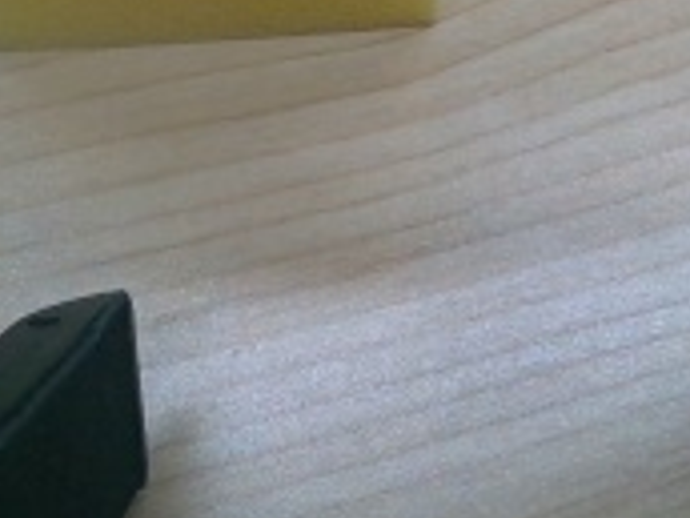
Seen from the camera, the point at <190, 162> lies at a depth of 12.5 centimeters.
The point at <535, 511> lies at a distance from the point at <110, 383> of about 5.0 centimeters.
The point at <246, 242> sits 11.8 centimeters from the camera.
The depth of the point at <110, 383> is 8.2 centimeters.
